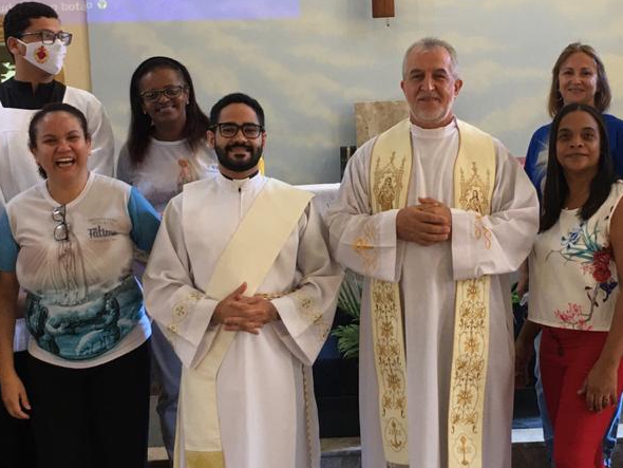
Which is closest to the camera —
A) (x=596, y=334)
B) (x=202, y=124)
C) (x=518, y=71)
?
(x=596, y=334)

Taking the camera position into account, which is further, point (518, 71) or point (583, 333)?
point (518, 71)

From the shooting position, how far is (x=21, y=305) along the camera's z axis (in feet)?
9.88

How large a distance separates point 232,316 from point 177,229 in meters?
0.29

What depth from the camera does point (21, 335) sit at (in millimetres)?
3239

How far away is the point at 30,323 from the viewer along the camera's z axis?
2.93 m

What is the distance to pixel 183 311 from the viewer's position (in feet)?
9.31

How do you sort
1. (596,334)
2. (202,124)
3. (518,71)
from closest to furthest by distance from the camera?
1. (596,334)
2. (202,124)
3. (518,71)

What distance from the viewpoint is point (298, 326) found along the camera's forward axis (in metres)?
2.84

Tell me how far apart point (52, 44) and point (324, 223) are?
101 cm

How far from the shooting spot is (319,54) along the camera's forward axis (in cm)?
657

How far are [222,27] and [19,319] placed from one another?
375 cm

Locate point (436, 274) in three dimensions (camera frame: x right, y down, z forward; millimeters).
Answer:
(327, 104, 2832)

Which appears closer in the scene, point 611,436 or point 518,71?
point 611,436

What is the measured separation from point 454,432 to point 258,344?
553 millimetres

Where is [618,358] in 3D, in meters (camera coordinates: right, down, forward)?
(0.76, 0.31, 2.67)

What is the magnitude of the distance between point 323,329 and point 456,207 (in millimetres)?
478

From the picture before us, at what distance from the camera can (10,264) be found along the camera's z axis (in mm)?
2903

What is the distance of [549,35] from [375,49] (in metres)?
1.05

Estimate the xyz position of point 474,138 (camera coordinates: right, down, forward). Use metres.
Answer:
(0.44, -0.26, 2.91)

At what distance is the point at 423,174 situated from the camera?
9.56 feet

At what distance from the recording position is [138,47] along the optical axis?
662cm
